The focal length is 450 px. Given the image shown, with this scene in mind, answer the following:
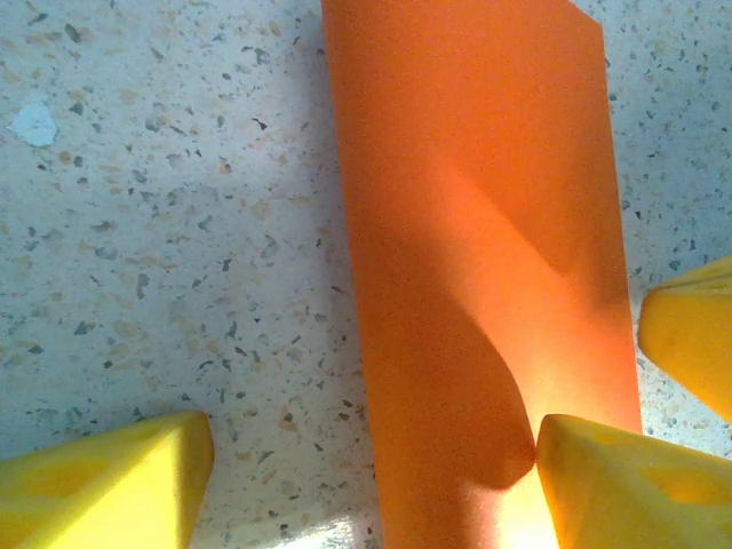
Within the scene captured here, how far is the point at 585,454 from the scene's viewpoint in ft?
0.242

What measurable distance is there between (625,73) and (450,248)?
8.8 cm

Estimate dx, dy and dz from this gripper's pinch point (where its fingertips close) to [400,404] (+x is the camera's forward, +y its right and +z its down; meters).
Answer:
(0.002, 0.006, -0.006)

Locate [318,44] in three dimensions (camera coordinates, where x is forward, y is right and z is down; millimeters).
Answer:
(103, -11, -54)

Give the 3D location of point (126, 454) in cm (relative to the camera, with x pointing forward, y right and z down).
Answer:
(7.1, -3.9, 2.9)

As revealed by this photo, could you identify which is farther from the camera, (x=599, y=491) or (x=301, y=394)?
(x=301, y=394)

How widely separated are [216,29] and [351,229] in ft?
0.173

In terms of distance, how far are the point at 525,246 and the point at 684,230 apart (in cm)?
7.0

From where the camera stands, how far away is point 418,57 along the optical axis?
0.093 meters

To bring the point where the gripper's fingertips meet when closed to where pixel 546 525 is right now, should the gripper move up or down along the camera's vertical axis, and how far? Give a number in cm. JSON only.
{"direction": "down", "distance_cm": 2.3}

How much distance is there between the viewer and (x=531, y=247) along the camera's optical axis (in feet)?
0.349

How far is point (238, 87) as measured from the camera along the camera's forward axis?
0.098 metres

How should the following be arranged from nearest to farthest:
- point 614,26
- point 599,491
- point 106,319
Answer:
point 599,491, point 106,319, point 614,26

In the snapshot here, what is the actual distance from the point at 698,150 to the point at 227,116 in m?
0.143

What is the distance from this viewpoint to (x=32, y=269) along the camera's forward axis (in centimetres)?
8.6

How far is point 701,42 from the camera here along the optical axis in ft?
0.462

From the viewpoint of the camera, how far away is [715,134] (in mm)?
142

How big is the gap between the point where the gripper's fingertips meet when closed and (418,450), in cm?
1.0

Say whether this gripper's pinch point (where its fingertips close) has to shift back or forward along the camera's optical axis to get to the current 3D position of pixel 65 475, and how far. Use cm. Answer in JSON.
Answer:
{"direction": "back", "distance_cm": 2.4}

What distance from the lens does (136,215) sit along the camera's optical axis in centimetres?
9.1

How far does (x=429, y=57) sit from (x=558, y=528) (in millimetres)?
97

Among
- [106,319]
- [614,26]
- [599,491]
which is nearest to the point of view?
[599,491]

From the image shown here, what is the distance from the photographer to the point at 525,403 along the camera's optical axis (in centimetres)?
10.0

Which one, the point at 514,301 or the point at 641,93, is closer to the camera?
the point at 514,301

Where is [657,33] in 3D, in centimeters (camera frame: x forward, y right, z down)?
(13.5, 8.9, -7.4)

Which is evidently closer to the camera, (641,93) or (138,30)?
(138,30)

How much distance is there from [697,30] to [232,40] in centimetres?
14.4
